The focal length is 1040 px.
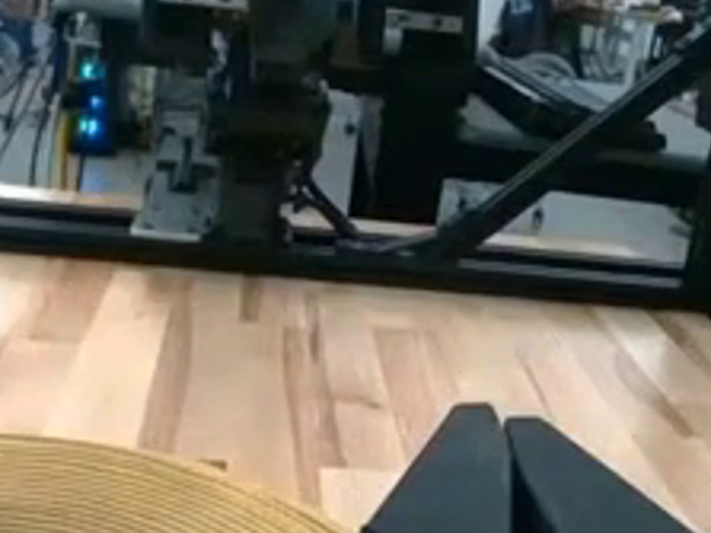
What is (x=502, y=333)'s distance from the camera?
2.650ft

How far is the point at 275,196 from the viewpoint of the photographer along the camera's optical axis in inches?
34.61

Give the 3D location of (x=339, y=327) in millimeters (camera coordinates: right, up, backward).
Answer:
(-10, -46, -776)

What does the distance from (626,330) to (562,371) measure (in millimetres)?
140

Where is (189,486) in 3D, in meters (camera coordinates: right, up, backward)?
(-0.083, -0.111, -0.527)

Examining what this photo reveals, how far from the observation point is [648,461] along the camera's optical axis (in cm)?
60.3

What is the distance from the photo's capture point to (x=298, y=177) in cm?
89.3

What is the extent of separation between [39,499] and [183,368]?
0.192m

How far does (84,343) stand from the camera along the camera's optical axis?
70.8 cm

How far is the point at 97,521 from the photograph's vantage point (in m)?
0.492

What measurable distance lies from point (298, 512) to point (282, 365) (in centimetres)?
19.3

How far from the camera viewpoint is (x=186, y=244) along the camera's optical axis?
2.889 feet

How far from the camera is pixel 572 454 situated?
0.093 m

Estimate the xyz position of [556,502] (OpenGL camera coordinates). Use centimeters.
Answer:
(1.6, -1.9, -8.3)

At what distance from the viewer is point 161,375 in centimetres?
67.9
